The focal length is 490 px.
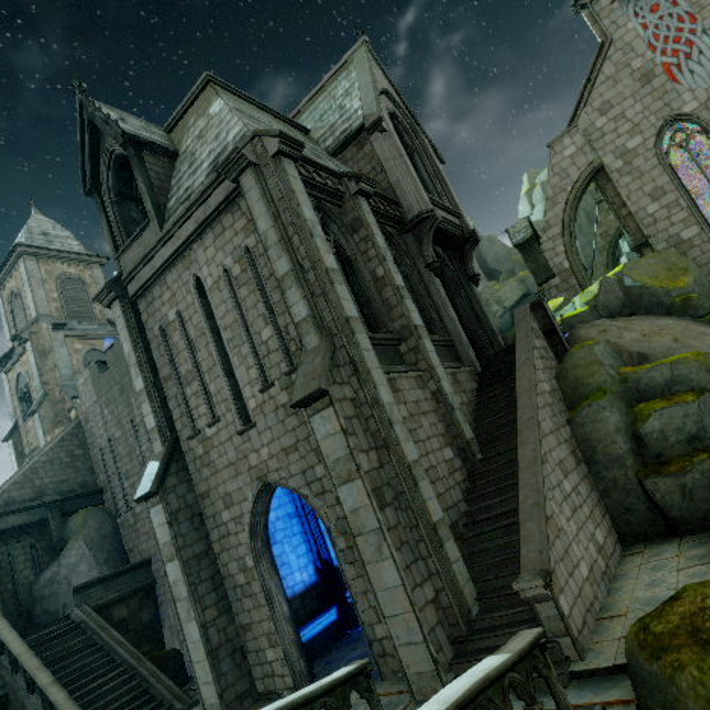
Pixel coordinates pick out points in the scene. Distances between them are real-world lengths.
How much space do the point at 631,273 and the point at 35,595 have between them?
88.9 feet

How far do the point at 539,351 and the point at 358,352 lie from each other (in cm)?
656

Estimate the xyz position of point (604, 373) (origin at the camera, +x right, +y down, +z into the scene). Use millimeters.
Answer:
(6981, 527, 13267)

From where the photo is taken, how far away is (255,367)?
12.6 metres

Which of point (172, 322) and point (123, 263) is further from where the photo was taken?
point (123, 263)

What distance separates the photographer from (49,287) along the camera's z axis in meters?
32.1

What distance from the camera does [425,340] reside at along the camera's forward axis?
1353cm

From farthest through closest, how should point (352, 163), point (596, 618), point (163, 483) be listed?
1. point (352, 163)
2. point (163, 483)
3. point (596, 618)

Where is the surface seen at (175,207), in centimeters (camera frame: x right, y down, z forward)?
(-529, -437, 1466)

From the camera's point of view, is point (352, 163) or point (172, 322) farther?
point (352, 163)

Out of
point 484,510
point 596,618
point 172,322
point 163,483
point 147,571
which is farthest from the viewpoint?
point 147,571

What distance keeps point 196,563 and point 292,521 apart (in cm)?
371

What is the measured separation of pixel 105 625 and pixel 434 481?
46.6 ft

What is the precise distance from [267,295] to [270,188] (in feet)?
8.47

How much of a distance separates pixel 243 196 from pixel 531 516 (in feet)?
32.3

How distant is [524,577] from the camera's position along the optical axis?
311 inches

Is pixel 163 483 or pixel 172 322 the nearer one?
pixel 163 483

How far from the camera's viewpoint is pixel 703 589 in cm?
635

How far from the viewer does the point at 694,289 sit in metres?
17.1

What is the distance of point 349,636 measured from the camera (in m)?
14.8

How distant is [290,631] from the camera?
1238cm

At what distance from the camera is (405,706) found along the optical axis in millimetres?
8890

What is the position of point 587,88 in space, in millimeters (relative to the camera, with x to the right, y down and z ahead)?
(10789, -12307, 22199)
